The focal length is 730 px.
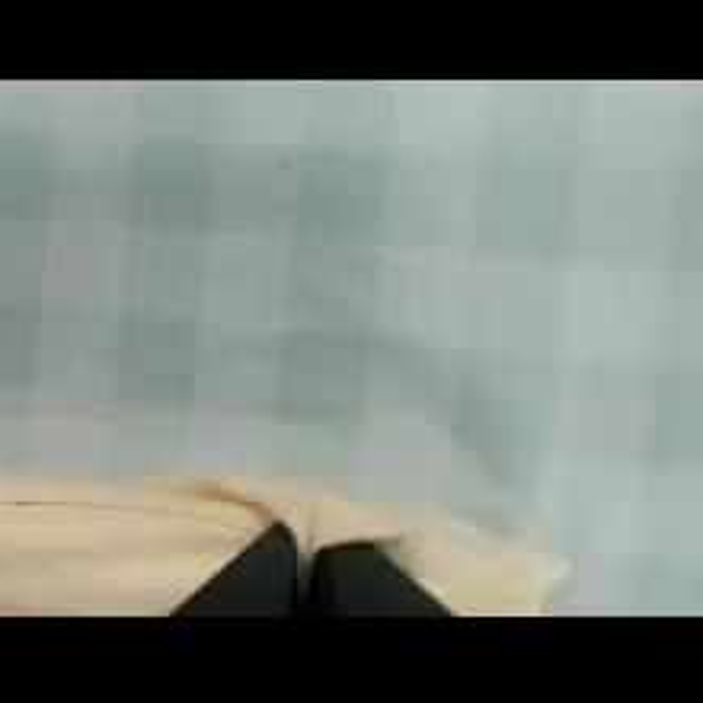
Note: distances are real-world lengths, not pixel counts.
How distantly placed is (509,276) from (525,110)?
70mm

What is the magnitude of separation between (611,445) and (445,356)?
0.079 meters

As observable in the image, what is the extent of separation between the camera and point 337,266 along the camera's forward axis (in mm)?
330

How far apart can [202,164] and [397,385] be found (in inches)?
5.27

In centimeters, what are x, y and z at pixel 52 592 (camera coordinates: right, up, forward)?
(-13.6, -11.0, 32.2)

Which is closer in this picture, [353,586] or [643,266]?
[353,586]

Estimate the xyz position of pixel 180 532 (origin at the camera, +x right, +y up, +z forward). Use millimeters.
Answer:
(-77, -81, 321)

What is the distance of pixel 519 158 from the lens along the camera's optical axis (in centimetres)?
32.3

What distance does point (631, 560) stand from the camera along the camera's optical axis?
316mm

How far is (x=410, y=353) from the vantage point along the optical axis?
326 mm

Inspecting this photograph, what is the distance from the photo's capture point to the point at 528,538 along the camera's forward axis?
1.051ft

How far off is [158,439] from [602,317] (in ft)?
0.669

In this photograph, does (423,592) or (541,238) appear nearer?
(423,592)

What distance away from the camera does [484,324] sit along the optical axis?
324mm

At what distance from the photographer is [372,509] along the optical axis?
326mm

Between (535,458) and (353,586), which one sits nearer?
(353,586)

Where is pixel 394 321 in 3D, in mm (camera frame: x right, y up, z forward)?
(19, 13, 327)

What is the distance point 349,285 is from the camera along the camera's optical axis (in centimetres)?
32.9

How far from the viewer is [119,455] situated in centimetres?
33.6

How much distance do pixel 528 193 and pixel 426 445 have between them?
0.117m

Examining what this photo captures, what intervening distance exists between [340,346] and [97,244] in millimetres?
124
